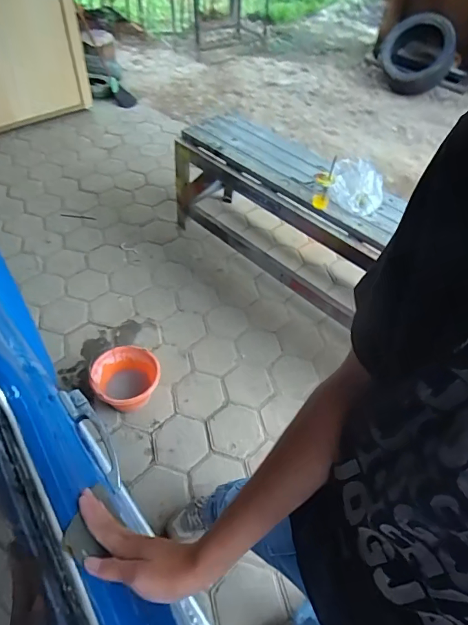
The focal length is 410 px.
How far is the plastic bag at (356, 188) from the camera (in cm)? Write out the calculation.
Opposite edges: (359, 158), (359, 216)
True span ≈ 22.6 cm
Span in the image = 216 - 158 = 58 px
Depth = focal length × true span / span in the image = 410 × 22.6 / 58 = 159.8 cm
